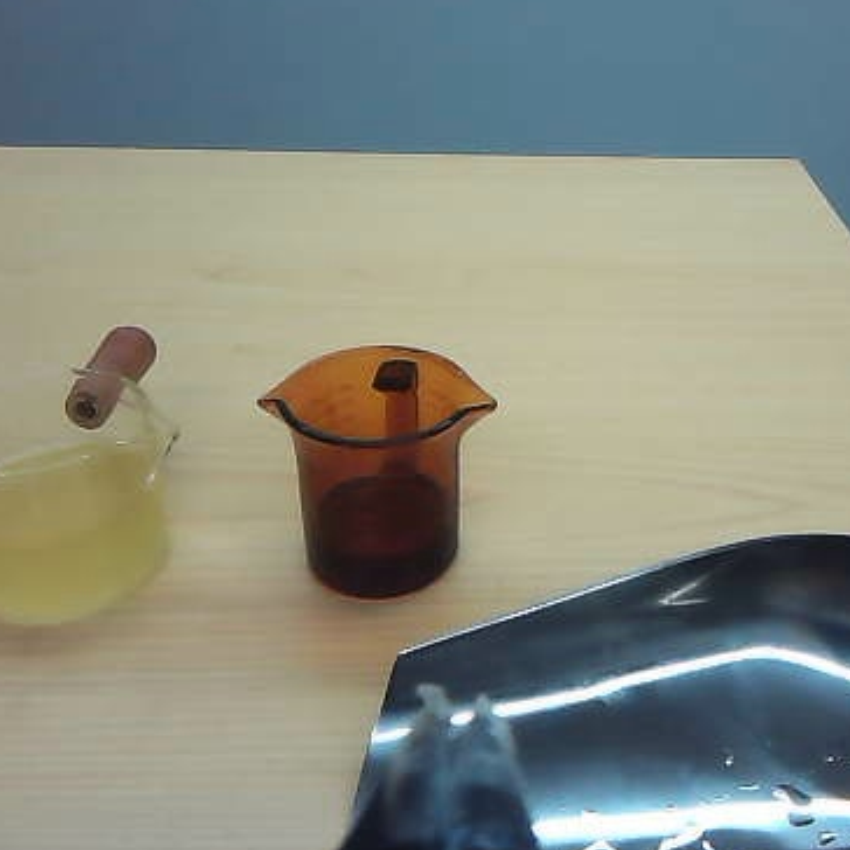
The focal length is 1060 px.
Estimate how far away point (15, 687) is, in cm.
29.9
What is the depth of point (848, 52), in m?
1.88
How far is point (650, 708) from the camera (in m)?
0.27
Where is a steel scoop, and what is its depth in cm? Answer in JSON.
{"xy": [830, 708], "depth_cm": 26.5}
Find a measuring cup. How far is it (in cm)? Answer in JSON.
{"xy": [57, 498], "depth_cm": 31.0}
